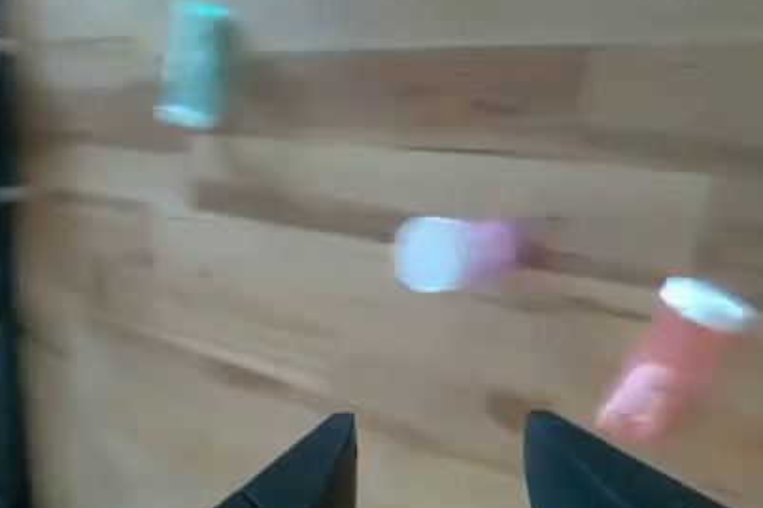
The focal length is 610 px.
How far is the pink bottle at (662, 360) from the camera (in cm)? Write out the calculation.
Physical size ≈ 2.6 cm
Edge pixels: (641, 346), (702, 386)
Size in the image = √((702 - 641)² + (386 - 346)²) = 73 px
Depth = focal length · physical size / size in the image = 610 · 2.6 / 73 = 21.7 cm
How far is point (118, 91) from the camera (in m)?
0.382
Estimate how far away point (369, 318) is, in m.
0.305
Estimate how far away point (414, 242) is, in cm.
21.3
